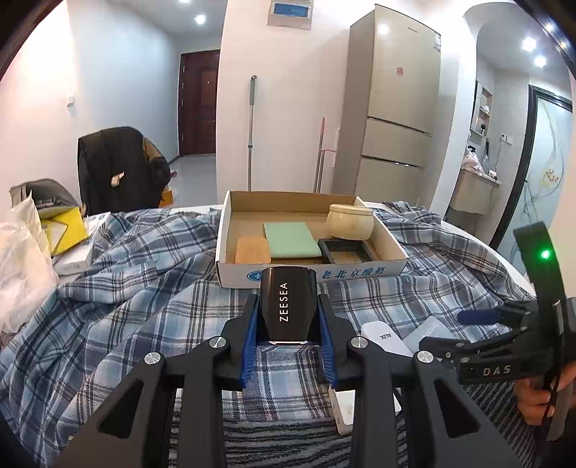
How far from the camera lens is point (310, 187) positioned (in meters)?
1.773

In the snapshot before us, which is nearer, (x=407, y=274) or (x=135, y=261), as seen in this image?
(x=135, y=261)

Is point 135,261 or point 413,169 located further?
point 413,169

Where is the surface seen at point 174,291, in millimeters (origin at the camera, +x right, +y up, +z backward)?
(-127, -54, -222)

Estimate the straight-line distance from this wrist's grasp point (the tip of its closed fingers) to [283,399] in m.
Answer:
0.092

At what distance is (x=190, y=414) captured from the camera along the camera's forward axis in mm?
41

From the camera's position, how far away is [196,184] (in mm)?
2532

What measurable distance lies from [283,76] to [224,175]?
0.898 meters

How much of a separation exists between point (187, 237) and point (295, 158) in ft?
4.900

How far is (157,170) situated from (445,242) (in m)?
1.440

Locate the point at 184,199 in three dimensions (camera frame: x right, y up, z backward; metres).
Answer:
(-1.106, 0.461, -2.151)

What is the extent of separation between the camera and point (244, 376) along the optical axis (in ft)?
0.214

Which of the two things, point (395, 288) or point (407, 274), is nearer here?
point (395, 288)

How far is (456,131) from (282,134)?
4.567 ft

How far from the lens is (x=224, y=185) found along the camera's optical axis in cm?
168.0

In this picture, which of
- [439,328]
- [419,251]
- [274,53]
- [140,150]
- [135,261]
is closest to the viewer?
[439,328]

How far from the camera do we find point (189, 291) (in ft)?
0.732

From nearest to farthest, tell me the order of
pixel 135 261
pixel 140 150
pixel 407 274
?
pixel 135 261
pixel 407 274
pixel 140 150

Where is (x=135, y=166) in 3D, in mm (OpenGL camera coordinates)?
(-915, 463, -1041)

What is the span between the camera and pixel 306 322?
0.097 m

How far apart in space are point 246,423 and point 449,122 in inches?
76.37

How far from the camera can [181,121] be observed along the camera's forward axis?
11.200 ft

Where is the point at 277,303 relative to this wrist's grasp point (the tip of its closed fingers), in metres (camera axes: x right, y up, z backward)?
(-0.005, 0.006, 0.028)

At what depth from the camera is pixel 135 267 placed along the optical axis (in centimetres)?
22.9

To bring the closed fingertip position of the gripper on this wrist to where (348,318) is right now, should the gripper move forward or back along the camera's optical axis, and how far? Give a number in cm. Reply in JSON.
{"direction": "forward", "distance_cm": 9.5}

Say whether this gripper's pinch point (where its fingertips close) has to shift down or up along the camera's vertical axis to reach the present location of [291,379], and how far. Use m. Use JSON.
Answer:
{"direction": "down", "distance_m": 0.082}

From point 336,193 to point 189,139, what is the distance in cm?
341.8
